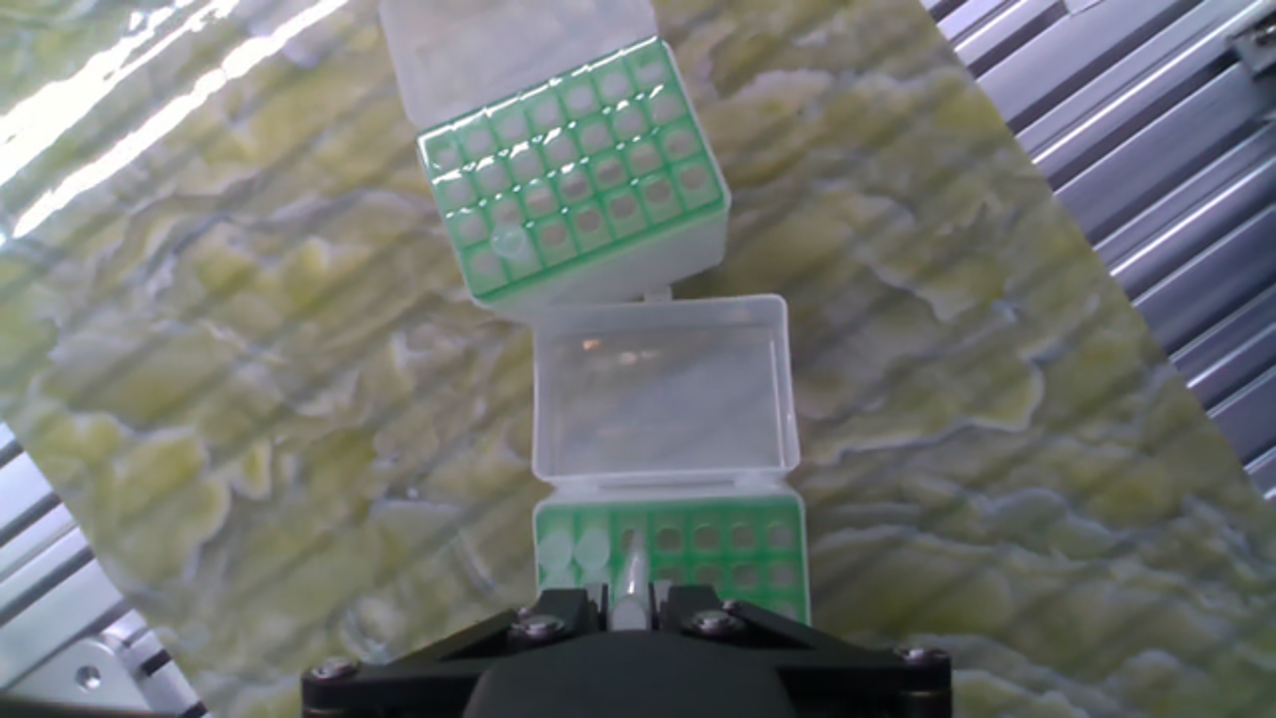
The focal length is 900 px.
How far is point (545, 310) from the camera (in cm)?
44.6
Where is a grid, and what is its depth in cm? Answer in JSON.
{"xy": [573, 170], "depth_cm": 40.5}
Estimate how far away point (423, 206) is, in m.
0.545
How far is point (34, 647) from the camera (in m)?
0.568
